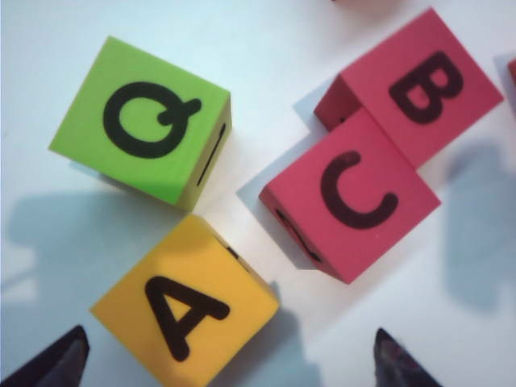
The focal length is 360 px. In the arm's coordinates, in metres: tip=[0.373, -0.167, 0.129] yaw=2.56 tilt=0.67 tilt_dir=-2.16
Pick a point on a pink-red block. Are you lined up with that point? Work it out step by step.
Pink-red block: at (348, 199)
Spot straight below the gripper: (237, 314)
Error right in the image: about 0.042 m
Error up in the image: about 0.044 m
Image right, in the arm's axes = (cos(yaw), sin(yaw)) = (cos(2.56), sin(2.56)) = (-0.836, 0.549)
Image up, in the arm's axes = (-sin(yaw), cos(yaw)) = (-0.549, -0.836)
Move = error right * image right + error up * image up = 0.042 * (-0.836, 0.549) + 0.044 * (-0.549, -0.836) = (-0.059, -0.014) m
Target = tip + move = (0.373, -0.167) + (-0.059, -0.014) = (0.314, -0.181) m
Distance to move = sqrt((-0.059)^2 + (-0.014)^2) = 0.061 m
Lined up (within 0.02 m)? 0.061 >= 0.02, so no
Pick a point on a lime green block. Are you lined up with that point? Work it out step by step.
Lime green block: at (146, 122)
Spot straight below the gripper: (237, 314)
Error right in the image: about -0.038 m
Error up in the image: about 0.070 m
Image right, in the arm's axes = (cos(yaw), sin(yaw)) = (cos(2.56), sin(2.56)) = (-0.836, 0.549)
Image up, in the arm's axes = (-sin(yaw), cos(yaw)) = (-0.549, -0.836)
Move = error right * image right + error up * image up = -0.038 * (-0.836, 0.549) + 0.070 * (-0.549, -0.836) = (-0.007, -0.079) m
Target = tip + move = (0.373, -0.167) + (-0.007, -0.079) = (0.366, -0.246) m
Distance to move = sqrt((-0.007)^2 + (-0.079)^2) = 0.079 m
Lined up (within 0.02 m)? 0.079 >= 0.02, so no
